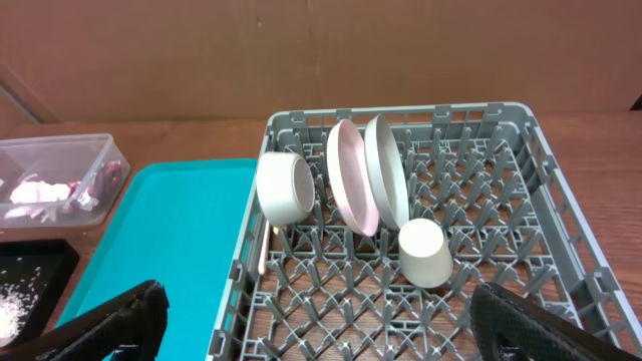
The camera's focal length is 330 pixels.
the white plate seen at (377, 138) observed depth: 45.6 centimeters
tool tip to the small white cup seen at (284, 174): 36.2 centimeters
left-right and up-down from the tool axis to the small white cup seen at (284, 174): 4.9 centimeters to the left, then 11.1 centimeters down
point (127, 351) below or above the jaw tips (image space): Below
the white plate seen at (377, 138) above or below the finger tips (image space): Above
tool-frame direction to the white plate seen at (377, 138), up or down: Down
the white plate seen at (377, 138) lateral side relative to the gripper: Right
